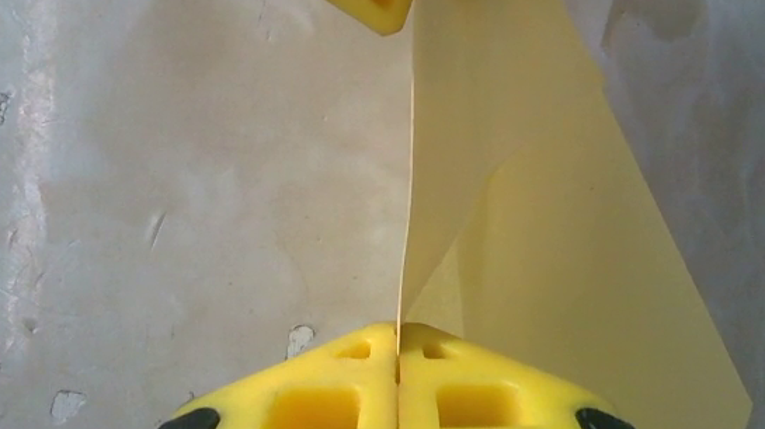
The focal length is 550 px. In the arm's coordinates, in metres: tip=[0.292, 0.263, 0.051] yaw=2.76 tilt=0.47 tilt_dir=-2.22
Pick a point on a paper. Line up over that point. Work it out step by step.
Paper: pixel (542, 257)
Spot straight below the gripper: (374, 289)
Gap right in the picture ~ 0.041 m
Gap up in the picture ~ 0.008 m
Picture right, in the arm's axes = (cos(yaw), sin(yaw)) = (cos(2.76), sin(2.76)) = (-0.928, 0.372)
Picture up, in the arm's axes = (-sin(yaw), cos(yaw)) = (-0.372, -0.928)
Move = gap right * picture right + gap up * picture up = 0.041 * (-0.928, 0.372) + 0.008 * (-0.372, -0.928) = (-0.041, 0.008) m
New position = tip + move = (0.292, 0.263) + (-0.041, 0.008) = (0.251, 0.271) m
Distance to move = sqrt((-0.041)**2 + 0.008**2) = 0.042 m
Lined up already (within 0.02 m)? 0.042 >= 0.02, so no
